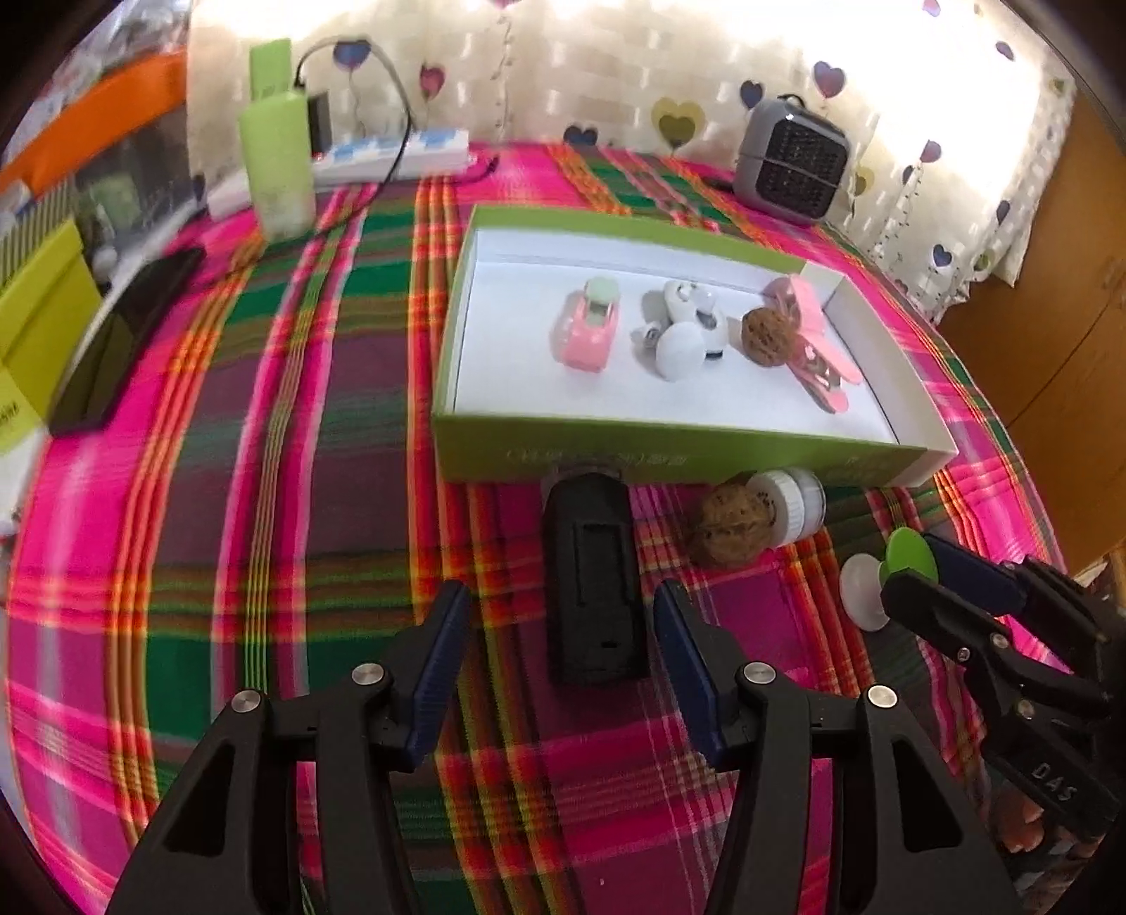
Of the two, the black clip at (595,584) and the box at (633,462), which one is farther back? The box, it's more distant.
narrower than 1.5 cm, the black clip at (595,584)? Nope
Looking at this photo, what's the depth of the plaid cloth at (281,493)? 13.3 cm, roughly.
